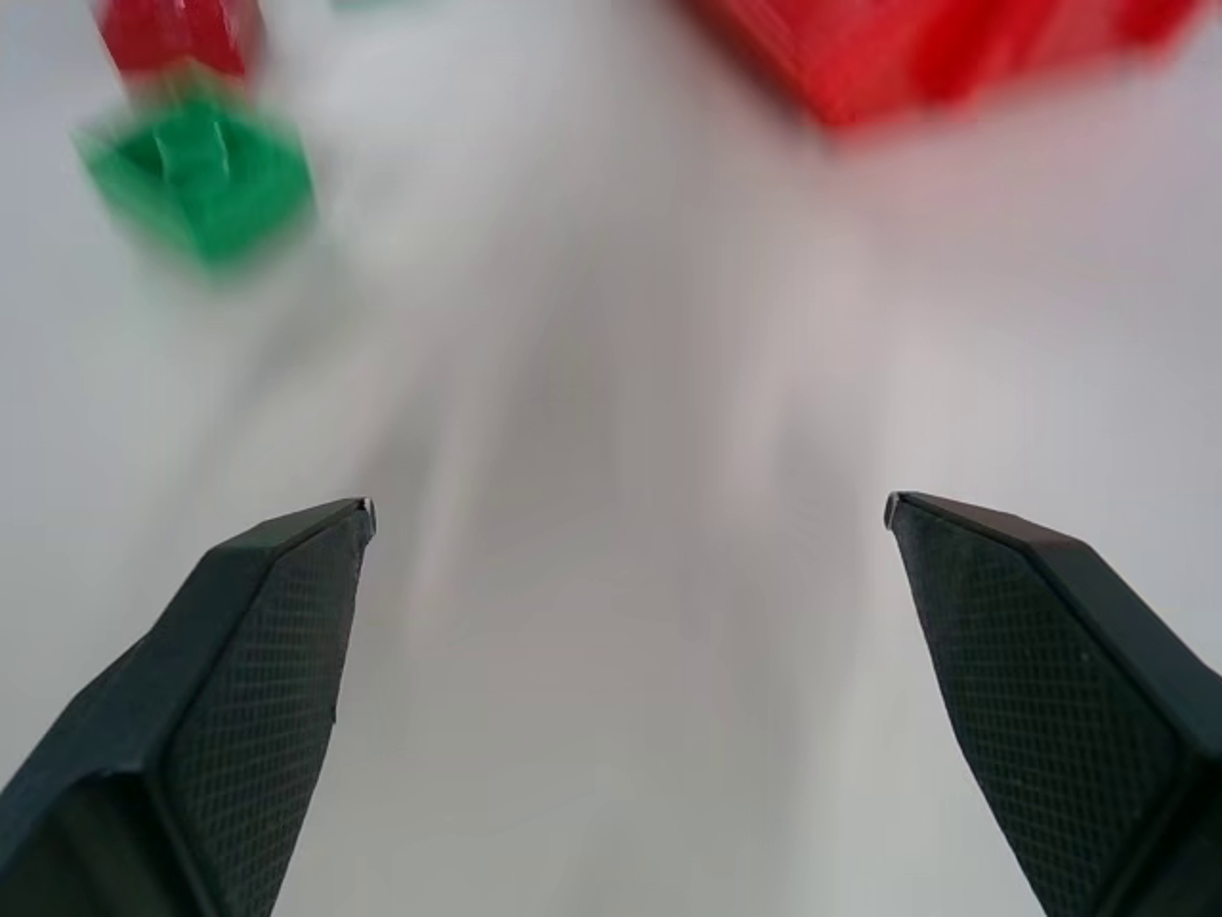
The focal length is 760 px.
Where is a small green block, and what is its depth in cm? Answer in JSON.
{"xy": [201, 170], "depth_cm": 15.8}
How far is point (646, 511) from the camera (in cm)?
14.2
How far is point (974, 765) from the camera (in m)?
0.081
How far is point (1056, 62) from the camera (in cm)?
21.3
